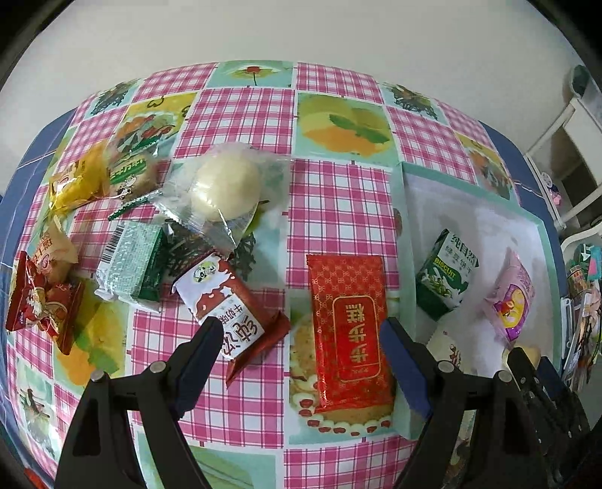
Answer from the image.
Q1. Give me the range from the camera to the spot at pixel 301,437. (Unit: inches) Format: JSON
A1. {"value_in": 5.2}

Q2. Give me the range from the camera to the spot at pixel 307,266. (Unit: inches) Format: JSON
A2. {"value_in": 7.0}

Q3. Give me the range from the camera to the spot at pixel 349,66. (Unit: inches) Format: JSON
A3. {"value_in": 10.6}

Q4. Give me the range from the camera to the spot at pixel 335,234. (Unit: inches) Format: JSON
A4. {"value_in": 7.4}

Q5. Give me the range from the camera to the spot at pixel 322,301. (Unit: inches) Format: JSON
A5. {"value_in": 6.2}

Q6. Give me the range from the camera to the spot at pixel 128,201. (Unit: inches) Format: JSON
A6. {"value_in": 6.6}

